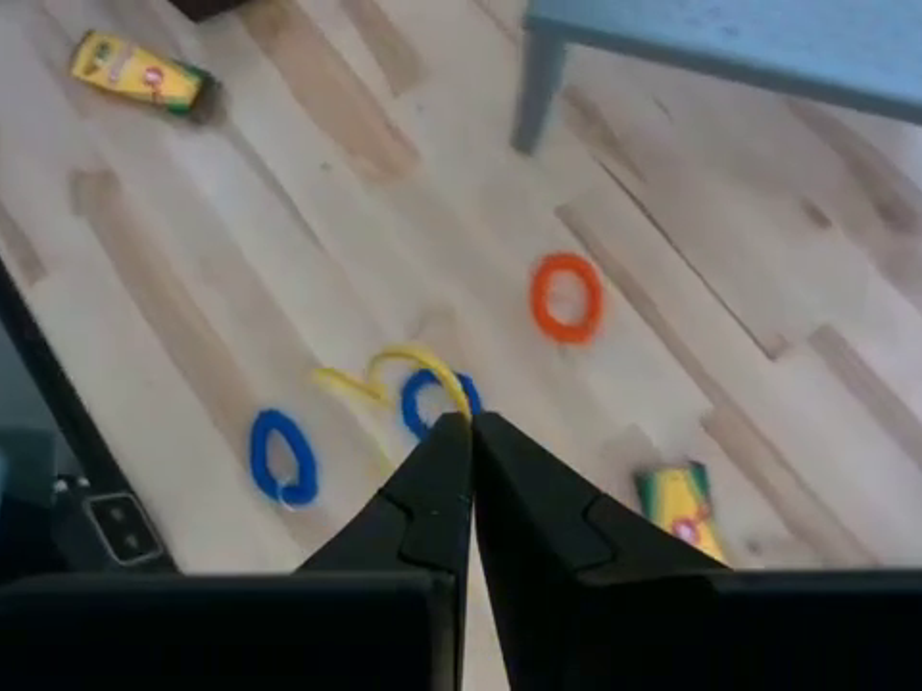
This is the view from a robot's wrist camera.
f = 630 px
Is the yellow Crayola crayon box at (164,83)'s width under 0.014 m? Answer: nope
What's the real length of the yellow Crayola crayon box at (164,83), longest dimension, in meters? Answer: 0.102
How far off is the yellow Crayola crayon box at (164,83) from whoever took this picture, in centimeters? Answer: 42.6
